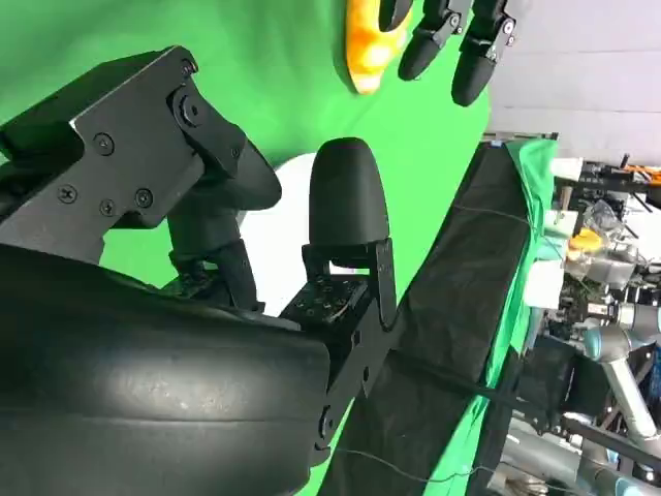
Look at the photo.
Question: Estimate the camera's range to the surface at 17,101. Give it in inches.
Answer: 7.2 in

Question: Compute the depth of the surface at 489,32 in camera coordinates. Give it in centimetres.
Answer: 24.9 cm

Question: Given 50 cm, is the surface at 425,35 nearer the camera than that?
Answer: yes

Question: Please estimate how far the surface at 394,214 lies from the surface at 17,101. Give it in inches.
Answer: 16.5 in

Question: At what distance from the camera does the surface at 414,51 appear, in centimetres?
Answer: 25.6 cm

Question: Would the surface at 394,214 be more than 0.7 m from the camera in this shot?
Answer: no

